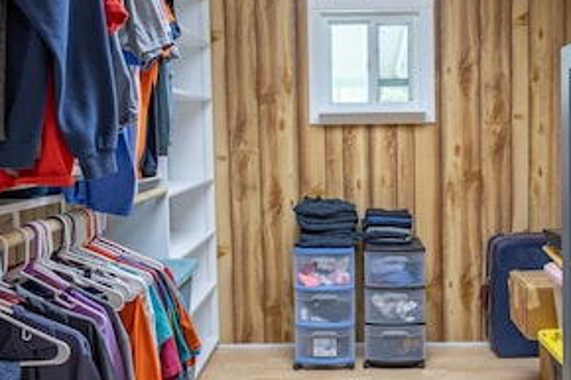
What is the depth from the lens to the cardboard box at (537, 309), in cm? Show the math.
Opposite edges: (533, 270), (533, 340)
Physical size parallel to the image plane: about 31.6 cm
Apparent size = 340 - 270 = 70 px
Focal length: about 610 px
Depth = focal length * physical size / apparent size = 610 * 31.6 / 70 = 275.4 cm
